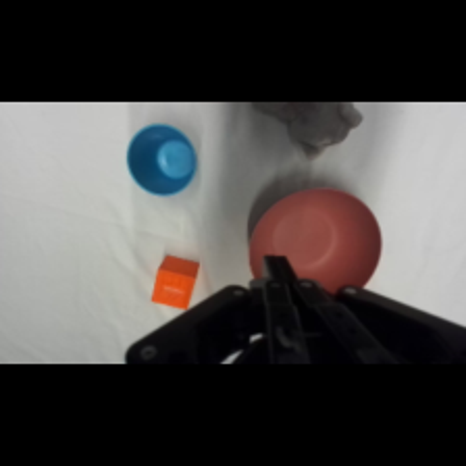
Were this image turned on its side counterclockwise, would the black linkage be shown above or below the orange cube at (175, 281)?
Above.
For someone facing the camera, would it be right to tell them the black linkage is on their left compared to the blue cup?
Yes.
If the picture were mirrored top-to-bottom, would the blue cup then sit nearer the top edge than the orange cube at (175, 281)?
No.
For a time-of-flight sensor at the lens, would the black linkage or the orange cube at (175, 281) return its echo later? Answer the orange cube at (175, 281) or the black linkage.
The orange cube.
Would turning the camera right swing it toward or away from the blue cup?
Away from.
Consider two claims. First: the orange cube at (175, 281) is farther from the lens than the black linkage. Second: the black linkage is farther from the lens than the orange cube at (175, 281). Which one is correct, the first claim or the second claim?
The first claim.
